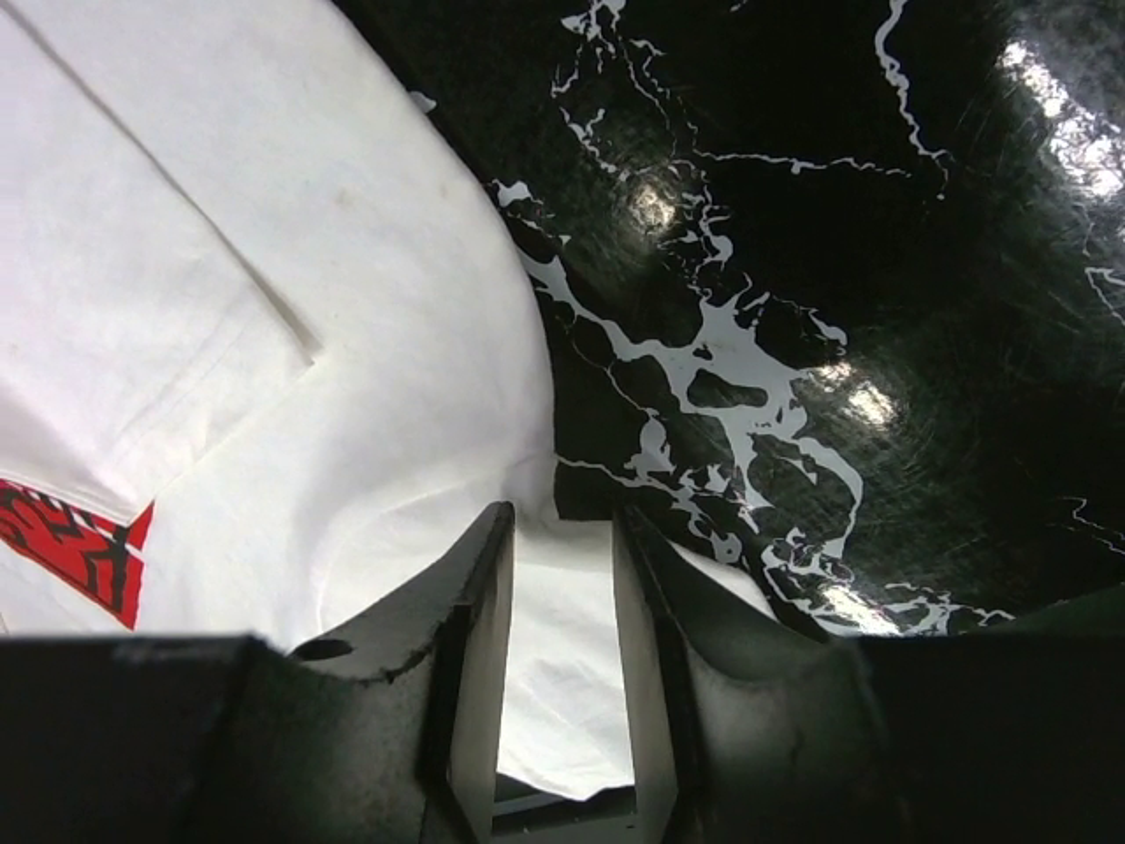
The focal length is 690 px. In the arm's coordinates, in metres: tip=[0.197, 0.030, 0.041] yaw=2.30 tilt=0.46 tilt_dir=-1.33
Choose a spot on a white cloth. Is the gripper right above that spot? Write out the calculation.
White cloth: at (143, 350)
Going straight down, the gripper lands at: (614, 432)
Offset right in the picture ~ -0.162 m
Offset up in the picture ~ -0.009 m, after correcting for the viewing angle (in raw pixels, the point is above the landing spot)
Picture right, in the arm's axes = (cos(yaw), sin(yaw)) = (cos(2.30), sin(2.30)) = (-0.666, 0.746)
Picture up, in the arm's axes = (-sin(yaw), cos(yaw)) = (-0.746, -0.666)
Move = offset right * picture right + offset up * picture up = -0.162 * (-0.666, 0.746) + (-0.009) * (-0.746, -0.666) = (0.115, -0.115) m
New position = tip + move = (0.197, 0.030) + (0.115, -0.115) = (0.312, -0.085) m
Length of the move = sqrt(0.115**2 + (-0.115)**2) = 0.163 m
Lined up (within 0.02 m)? 0.163 >= 0.02, so no
